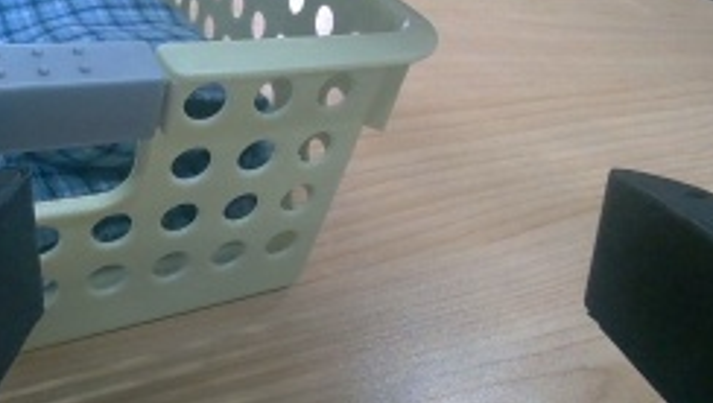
So is the surface at x=302, y=77 further from the camera than 90 millimeters, would you say? Yes or no?
Yes.
So is the surface at x=302, y=249 further from the camera than 80 millimeters, would you say? Yes or no?
Yes.
So is the surface at x=357, y=176 further from the camera than 100 millimeters, would you say? Yes or no?
Yes.
